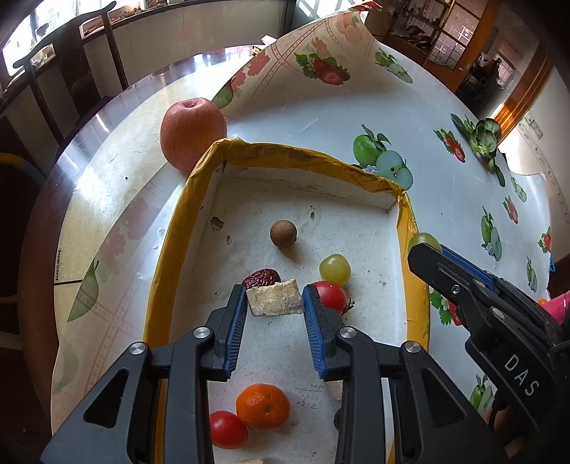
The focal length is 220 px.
> If a sideways scanning beam hits the apple after the brown longan, is it travelling toward the right or left?
left
> If a photographer sorted just the apple and the pale sugarcane chunk into near and far layers, would the pale sugarcane chunk go in the background or the foreground?
the foreground
> When painting this scene from back to front, would the brown longan be painted after the pale sugarcane chunk?
no
> In the camera's image, would moving the apple straight to the left head it toward the brown longan?
no
> Which side border of the image, right or left, has less space between it and the tray at [167, 257]?
left
